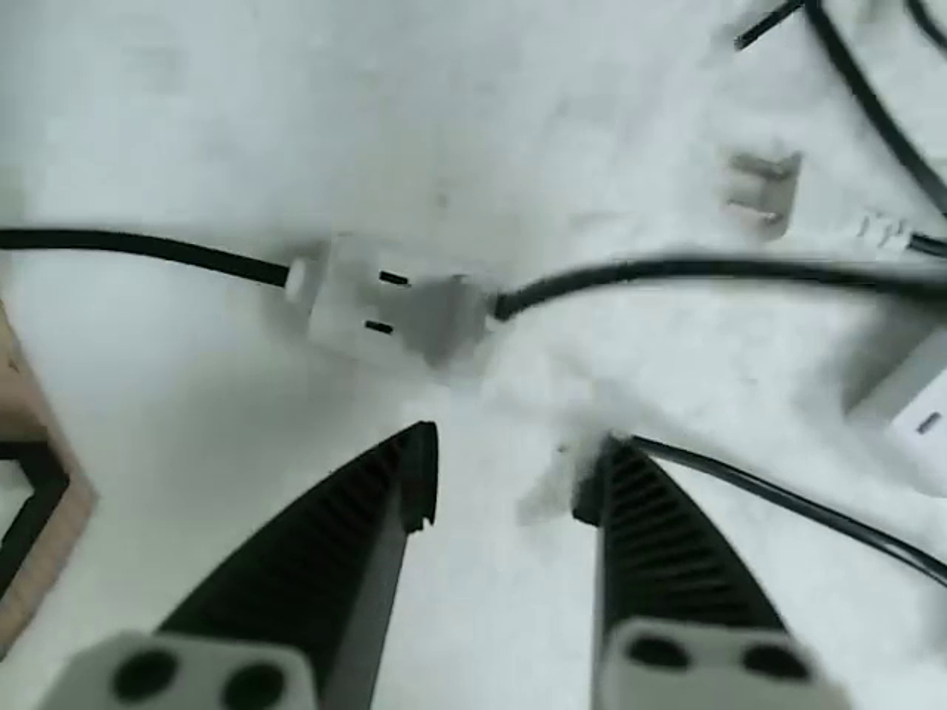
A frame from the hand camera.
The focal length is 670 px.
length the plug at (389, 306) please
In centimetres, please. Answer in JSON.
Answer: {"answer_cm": 5.4}
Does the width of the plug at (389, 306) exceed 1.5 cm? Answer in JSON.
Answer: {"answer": true}
